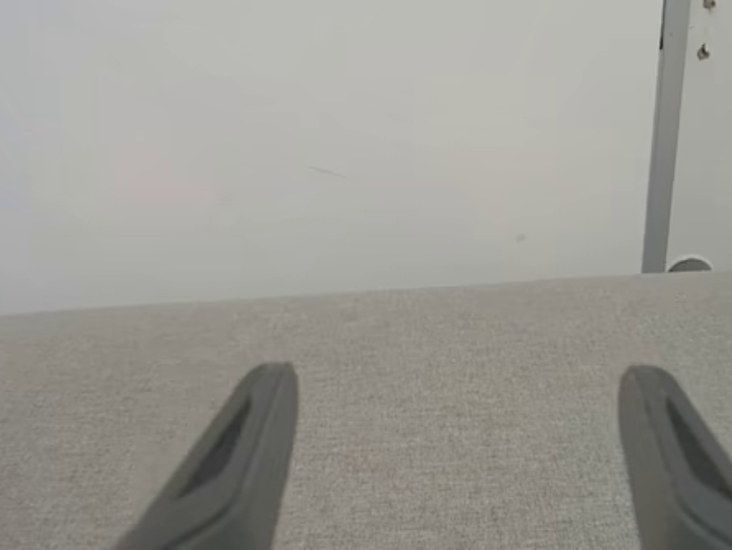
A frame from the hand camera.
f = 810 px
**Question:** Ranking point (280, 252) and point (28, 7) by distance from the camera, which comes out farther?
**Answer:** point (280, 252)

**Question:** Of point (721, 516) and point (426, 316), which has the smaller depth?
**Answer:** point (721, 516)

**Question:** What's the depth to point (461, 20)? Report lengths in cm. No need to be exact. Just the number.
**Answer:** 54

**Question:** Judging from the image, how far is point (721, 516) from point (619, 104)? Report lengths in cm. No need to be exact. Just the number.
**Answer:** 54

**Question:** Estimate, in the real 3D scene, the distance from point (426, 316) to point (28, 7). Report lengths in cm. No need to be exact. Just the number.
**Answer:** 34

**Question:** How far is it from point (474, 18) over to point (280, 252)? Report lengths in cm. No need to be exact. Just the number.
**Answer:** 22

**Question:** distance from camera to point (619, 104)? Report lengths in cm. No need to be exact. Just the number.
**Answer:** 57

